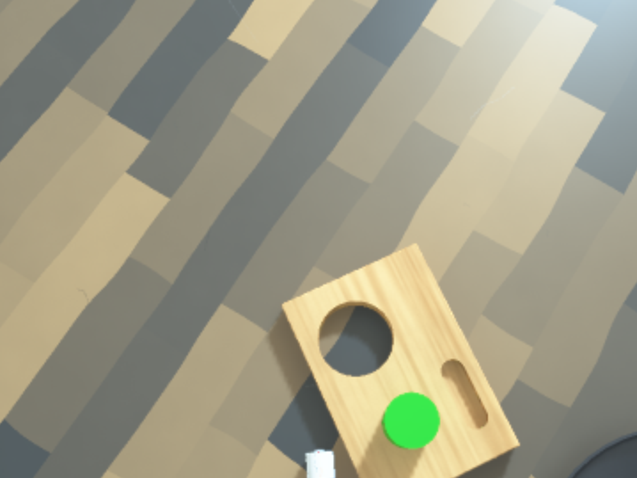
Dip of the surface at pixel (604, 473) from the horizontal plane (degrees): 22
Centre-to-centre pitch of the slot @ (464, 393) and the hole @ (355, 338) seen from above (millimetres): 66
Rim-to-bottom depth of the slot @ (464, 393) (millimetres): 6
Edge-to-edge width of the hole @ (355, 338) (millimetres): 42
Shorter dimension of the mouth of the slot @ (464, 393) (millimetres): 13
